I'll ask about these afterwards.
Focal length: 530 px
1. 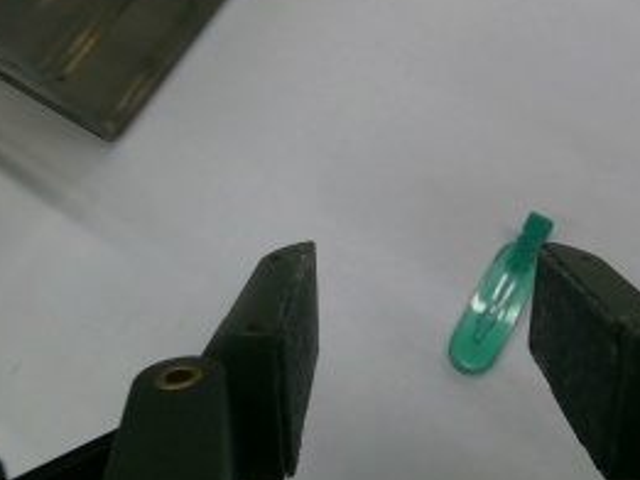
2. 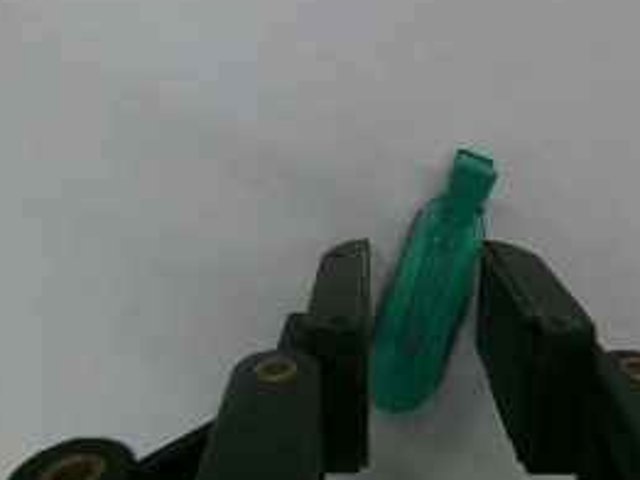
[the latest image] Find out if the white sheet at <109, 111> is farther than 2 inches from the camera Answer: Yep
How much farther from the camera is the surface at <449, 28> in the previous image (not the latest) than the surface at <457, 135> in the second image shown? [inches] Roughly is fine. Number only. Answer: 4
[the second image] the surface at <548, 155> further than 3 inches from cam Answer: Yep
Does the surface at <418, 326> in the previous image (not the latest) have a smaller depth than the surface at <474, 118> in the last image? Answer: Nope
